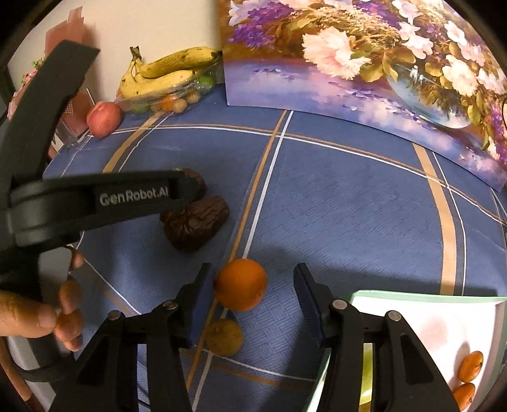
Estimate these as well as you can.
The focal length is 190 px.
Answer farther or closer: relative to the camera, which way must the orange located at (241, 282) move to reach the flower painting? farther
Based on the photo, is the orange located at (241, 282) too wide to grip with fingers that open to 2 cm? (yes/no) yes
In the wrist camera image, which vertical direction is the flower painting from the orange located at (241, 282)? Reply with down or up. up
